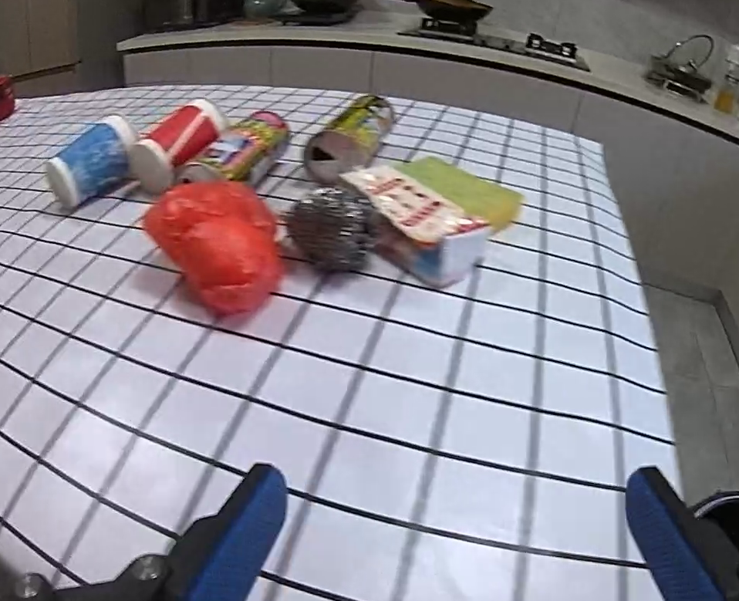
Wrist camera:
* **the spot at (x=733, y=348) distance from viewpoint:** 1458 mm.
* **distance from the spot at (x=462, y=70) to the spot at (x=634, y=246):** 980 mm.
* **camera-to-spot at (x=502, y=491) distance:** 185 mm.
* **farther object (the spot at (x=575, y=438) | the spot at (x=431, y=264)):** The spot at (x=431, y=264).
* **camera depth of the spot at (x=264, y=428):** 208 mm.
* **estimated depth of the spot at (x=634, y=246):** 1701 mm.
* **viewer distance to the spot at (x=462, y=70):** 1520 mm.
